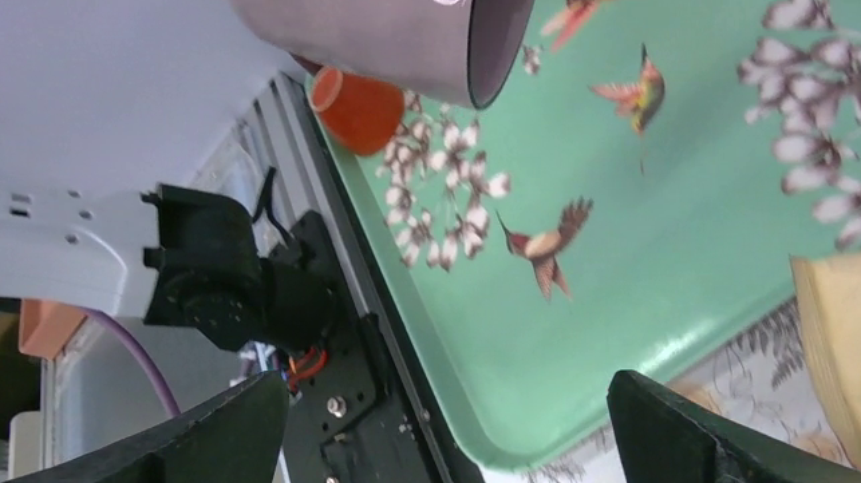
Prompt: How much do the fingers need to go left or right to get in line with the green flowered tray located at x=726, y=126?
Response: Right 5.7 in

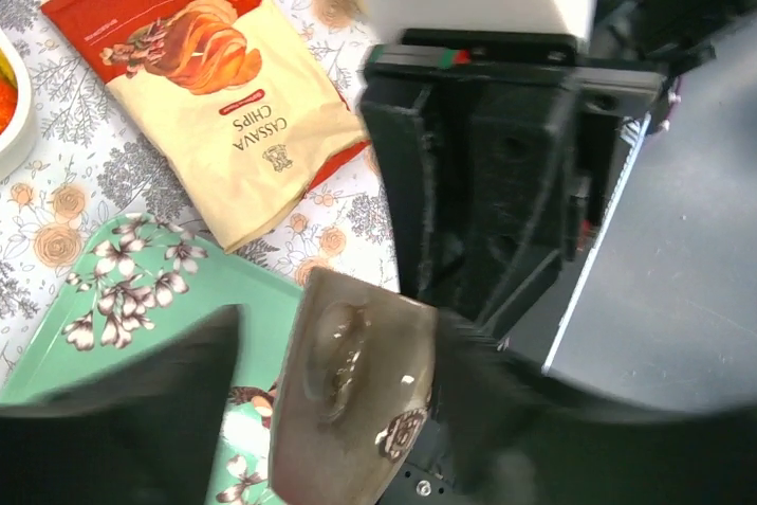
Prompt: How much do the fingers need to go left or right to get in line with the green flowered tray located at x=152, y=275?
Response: Left 6.7 in

